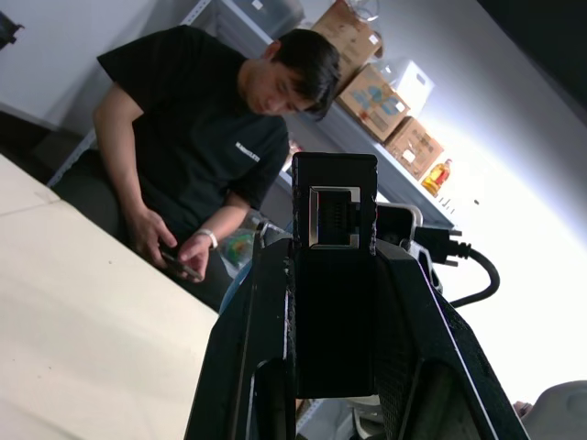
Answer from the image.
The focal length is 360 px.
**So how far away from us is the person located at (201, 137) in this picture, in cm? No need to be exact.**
It's about 97 cm away.

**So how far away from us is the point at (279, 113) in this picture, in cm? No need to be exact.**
It's about 103 cm away.

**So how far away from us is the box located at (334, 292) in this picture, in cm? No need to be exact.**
It's about 9 cm away.

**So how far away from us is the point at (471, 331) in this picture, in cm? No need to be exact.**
It's about 7 cm away.

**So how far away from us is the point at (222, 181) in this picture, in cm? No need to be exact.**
It's about 108 cm away.

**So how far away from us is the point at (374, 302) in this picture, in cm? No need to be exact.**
It's about 9 cm away.

